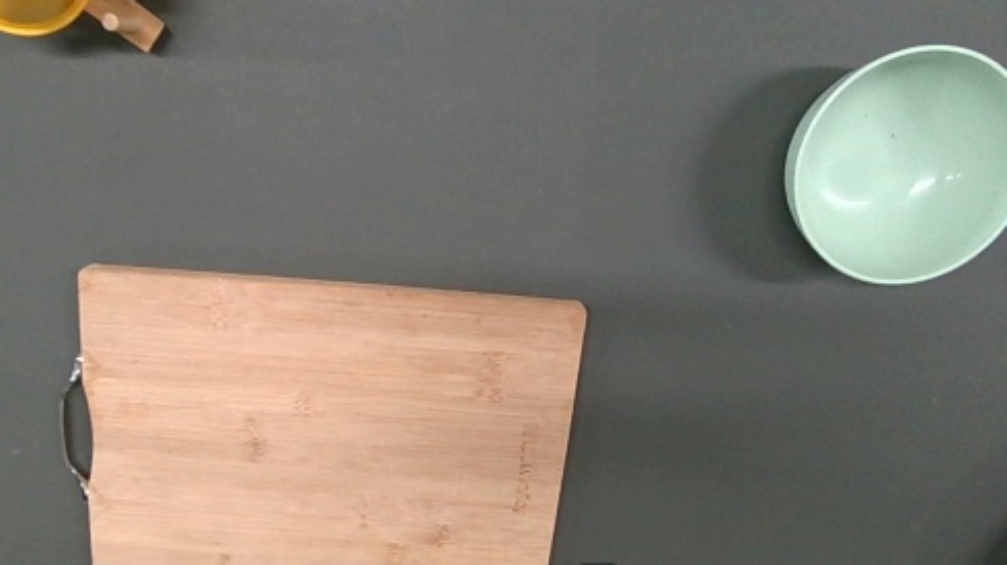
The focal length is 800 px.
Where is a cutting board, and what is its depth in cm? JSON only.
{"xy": [307, 440], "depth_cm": 54.6}
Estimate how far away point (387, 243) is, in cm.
51.8
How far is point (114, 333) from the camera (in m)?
0.53
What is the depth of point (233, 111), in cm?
49.7
